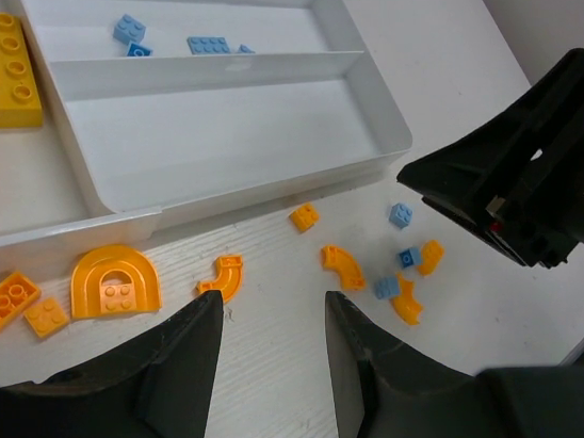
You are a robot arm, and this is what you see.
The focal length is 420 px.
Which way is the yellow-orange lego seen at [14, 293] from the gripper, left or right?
The yellow-orange lego seen at [14, 293]? left.

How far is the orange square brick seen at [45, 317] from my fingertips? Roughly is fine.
About 14 centimetres from the orange square brick seen at [45, 317].

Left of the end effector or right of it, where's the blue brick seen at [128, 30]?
The blue brick seen at [128, 30]? left.

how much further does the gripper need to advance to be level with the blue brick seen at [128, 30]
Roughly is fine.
22 centimetres or so.

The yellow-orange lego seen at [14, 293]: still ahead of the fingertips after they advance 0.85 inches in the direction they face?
Yes

